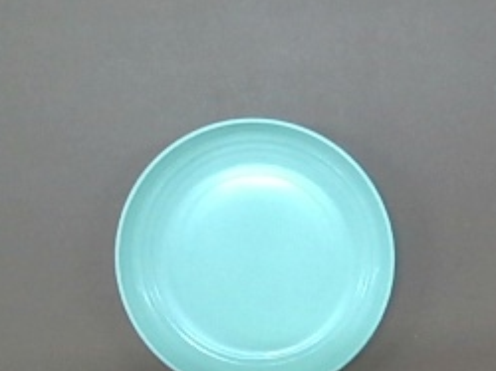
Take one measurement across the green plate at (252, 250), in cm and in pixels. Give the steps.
True span ~ 19.6 cm
Edges: (116, 257), (393, 257)
Span in pixels = 393 - 116 = 277 px
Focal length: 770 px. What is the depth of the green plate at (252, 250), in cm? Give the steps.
Distance = focal length * true span / span in pixels = 770 * 19.6 / 277 = 54.5 cm
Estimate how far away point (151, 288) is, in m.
0.555
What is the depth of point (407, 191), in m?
0.563
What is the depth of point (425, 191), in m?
0.563
